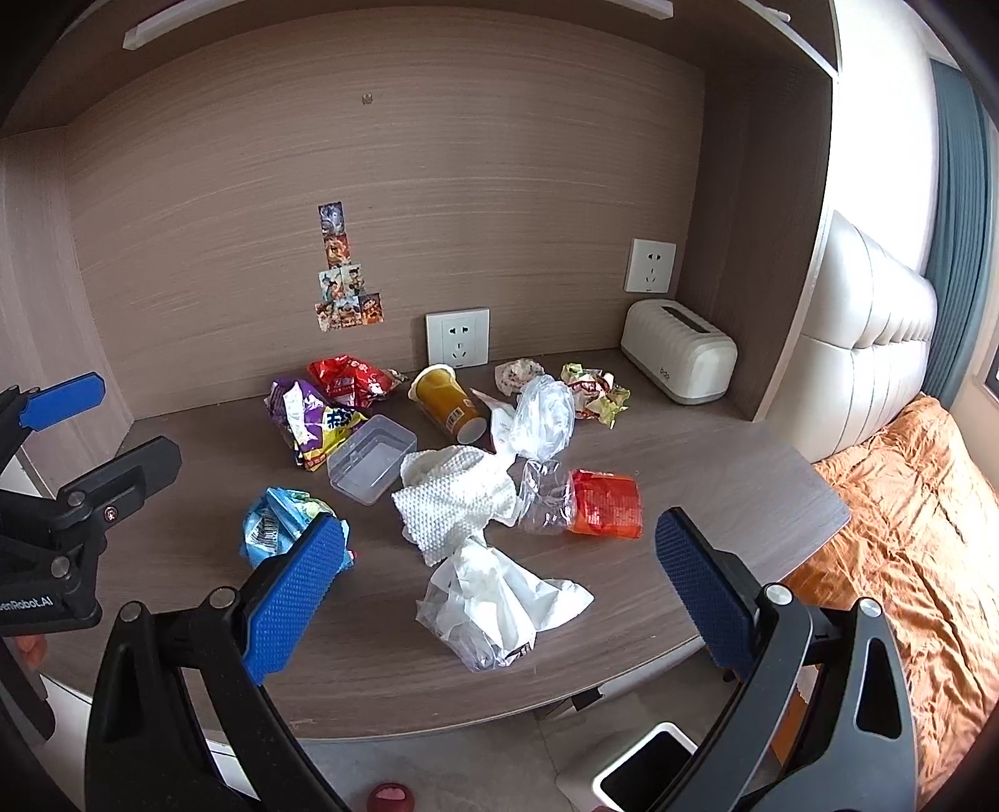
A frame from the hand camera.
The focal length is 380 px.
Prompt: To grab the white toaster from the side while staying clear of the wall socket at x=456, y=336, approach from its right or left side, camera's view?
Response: right

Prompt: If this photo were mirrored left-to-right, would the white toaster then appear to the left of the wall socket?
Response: yes

